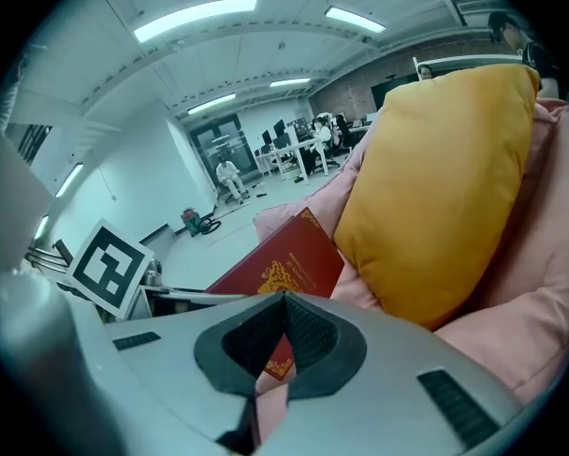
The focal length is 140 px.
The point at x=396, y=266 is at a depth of 0.6 ft.
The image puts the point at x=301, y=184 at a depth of 8.2 ft.
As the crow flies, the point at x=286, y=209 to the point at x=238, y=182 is 9.8 ft.
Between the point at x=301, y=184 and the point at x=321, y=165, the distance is 2.8 ft.
